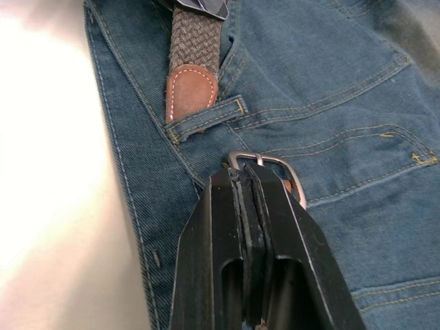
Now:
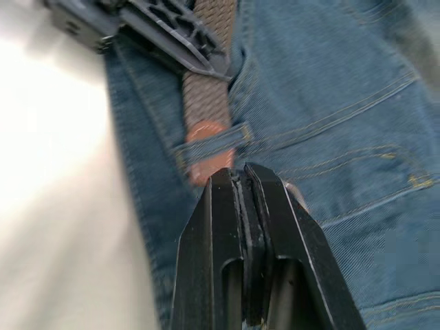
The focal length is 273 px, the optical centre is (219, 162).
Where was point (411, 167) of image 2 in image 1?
[412, 145]
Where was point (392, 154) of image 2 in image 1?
[390, 133]
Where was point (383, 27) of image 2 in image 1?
[372, 19]
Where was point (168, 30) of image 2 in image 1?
moved
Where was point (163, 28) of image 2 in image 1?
moved
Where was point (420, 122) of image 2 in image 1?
[418, 103]
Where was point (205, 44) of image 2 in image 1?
moved
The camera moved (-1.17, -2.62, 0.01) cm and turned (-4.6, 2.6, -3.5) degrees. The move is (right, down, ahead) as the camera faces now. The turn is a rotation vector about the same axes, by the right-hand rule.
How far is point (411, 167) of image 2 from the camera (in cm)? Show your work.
Same point in image 1: (412, 145)
Lens distortion: small
Without the rotation = (412, 145) rotated by (4.6, -2.6, 3.5) degrees = (396, 135)
Shift in y = 135 − 167 = -32 px
Pixels from centre = 135 − 162 = -27 px
Depth = (focal length × move down − pixels from centre × move ahead) ÷ shift = (273 × (-2.62) − (-27) × 0.01) ÷ (-32) = (-715.26 − (-0.27)) ÷ (-32) = -714.99 ÷ (-32) = 22.3 cm
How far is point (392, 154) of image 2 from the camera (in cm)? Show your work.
Same point in image 1: (390, 133)
Lens distortion: small
Without the rotation = (390, 133) rotated by (4.6, -2.6, 3.5) degrees = (377, 122)
Shift in y = 122 − 154 = -32 px
Pixels from centre = 122 − 162 = -40 px
Depth = (focal length × move down − pixels from centre × move ahead) ÷ shift = (273 × (-2.62) − (-40) × 0.01) ÷ (-32) = (-715.26 − (-0.4)) ÷ (-32) = -714.86 ÷ (-32) = 22.3 cm
